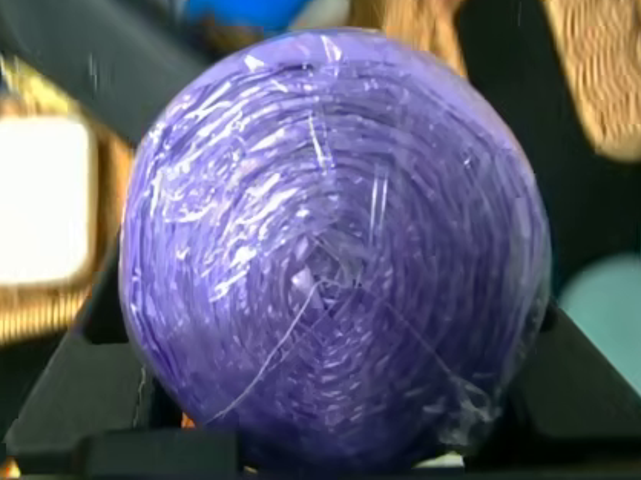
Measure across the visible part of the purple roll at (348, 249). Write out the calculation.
True size ~ 6.5 cm
Opposite edges: (121, 249), (549, 249)
Apparent size = 549 - 121 = 428 px
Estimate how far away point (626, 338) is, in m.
0.212
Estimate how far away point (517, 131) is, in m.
0.295
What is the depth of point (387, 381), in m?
0.068
